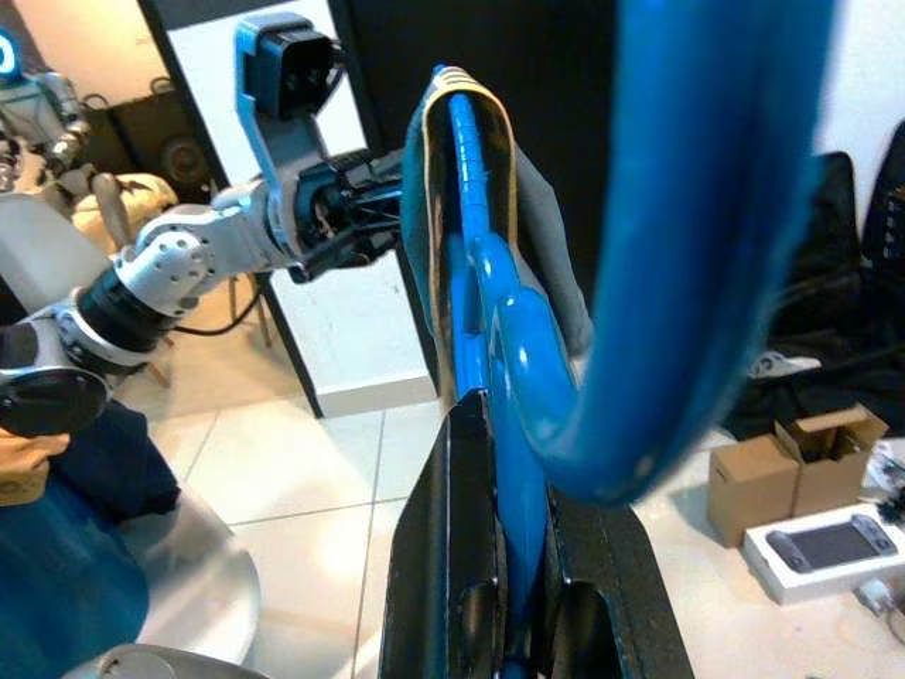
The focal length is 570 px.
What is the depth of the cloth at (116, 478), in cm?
64.8
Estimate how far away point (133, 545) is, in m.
0.711
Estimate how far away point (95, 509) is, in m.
0.660
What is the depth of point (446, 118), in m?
0.131
